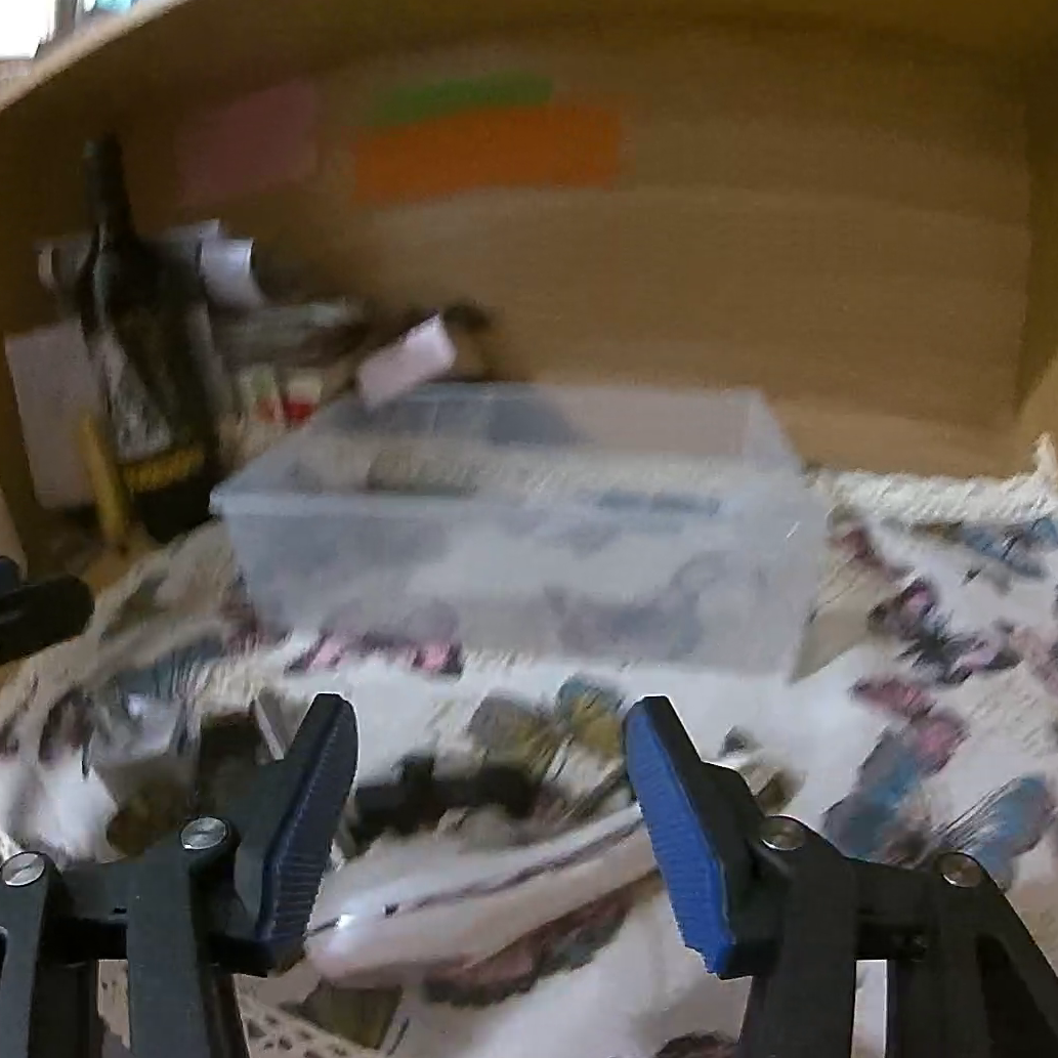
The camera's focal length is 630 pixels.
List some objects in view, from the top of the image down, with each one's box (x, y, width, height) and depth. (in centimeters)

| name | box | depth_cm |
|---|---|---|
| green sticky note | [368, 72, 185, 56] | 38.0 |
| pink sticky note | [175, 81, 145, 126] | 41.6 |
| orange sticky note | [354, 103, 268, 101] | 37.2 |
| dark glass bottle | [78, 136, 141, 406] | 32.5 |
| pink sticky note | [356, 314, 101, 97] | 40.8 |
| clear plastic container | [212, 385, 615, 290] | 22.5 |
| black plastic part | [349, 755, 192, 92] | 20.0 |

